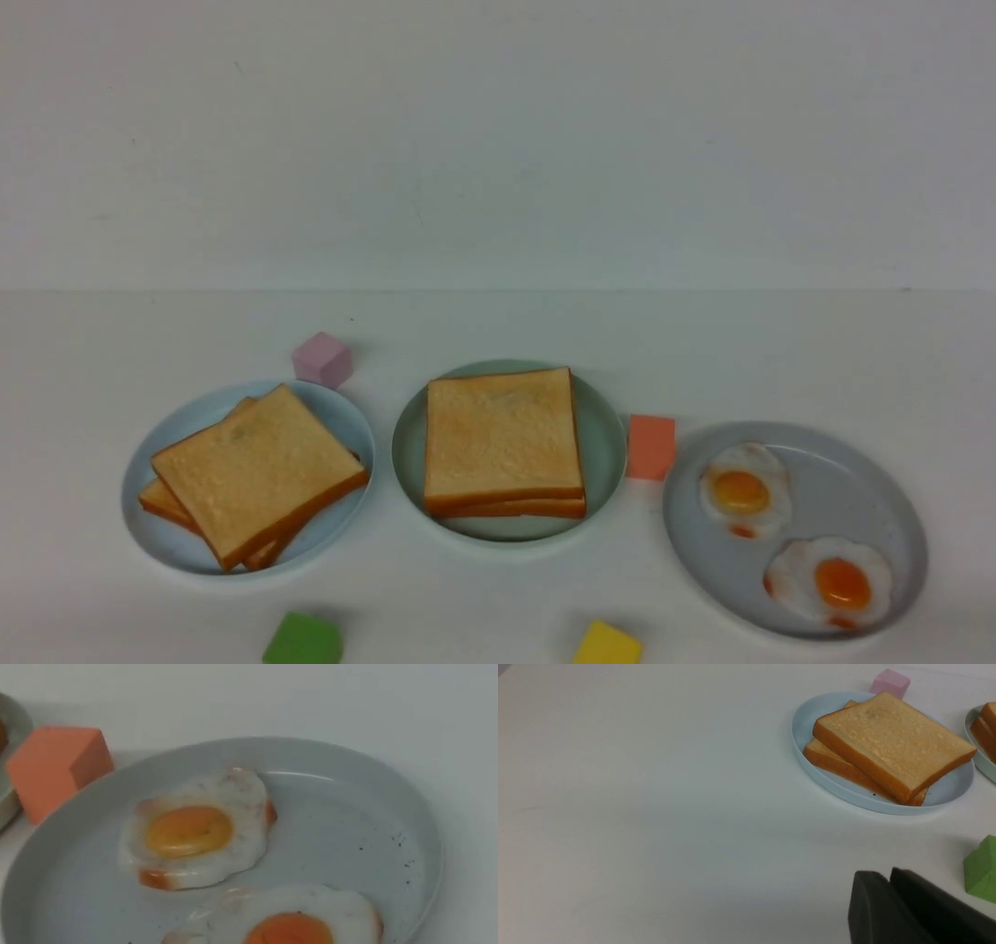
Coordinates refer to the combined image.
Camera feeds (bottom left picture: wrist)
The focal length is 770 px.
### Judging by the image, how wide do you think the orange block at (57, 770) is, in centimeters?
4.9 centimetres

